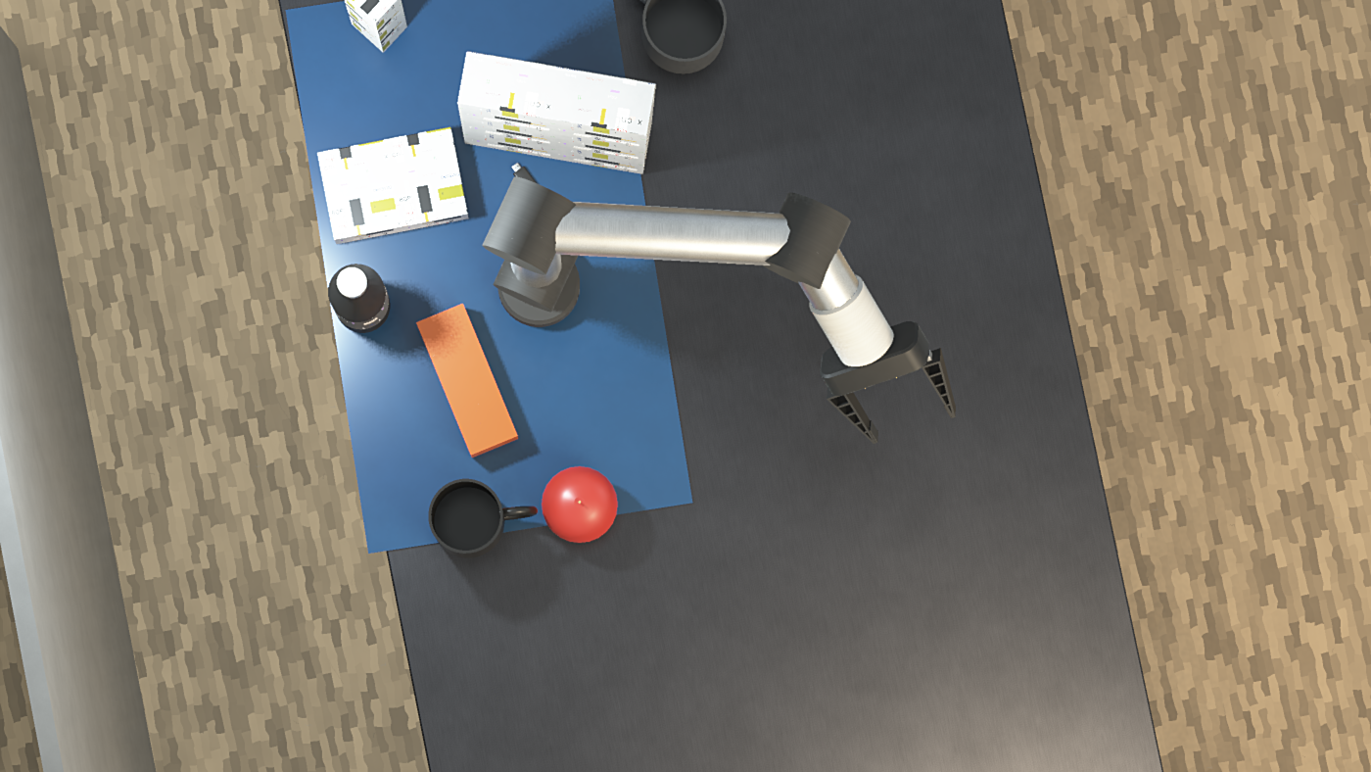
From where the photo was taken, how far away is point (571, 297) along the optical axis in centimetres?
477.9

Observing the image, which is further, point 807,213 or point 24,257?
point 24,257

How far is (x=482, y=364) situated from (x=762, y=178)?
372 millimetres

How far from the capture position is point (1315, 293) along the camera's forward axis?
18.208 ft

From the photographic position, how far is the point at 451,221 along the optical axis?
15.804 feet

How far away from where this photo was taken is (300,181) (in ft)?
18.148

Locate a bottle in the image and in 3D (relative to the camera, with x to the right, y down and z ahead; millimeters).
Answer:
(358,298), at (-340, -91, 4607)

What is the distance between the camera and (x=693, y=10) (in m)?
4.843

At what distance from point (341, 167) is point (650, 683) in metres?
0.650

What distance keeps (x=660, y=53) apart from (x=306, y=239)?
0.906 metres

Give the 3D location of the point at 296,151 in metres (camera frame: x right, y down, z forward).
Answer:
(-0.487, -0.294, 5.535)

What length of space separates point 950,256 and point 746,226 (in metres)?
0.563

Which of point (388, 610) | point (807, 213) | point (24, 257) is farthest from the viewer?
point (388, 610)

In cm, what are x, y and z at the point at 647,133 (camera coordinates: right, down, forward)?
(-3.9, -26.2, 458.7)

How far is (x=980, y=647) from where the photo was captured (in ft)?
15.727

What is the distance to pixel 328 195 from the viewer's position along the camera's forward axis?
4773mm

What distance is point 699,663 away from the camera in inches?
188.38

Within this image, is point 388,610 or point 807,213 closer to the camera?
point 807,213
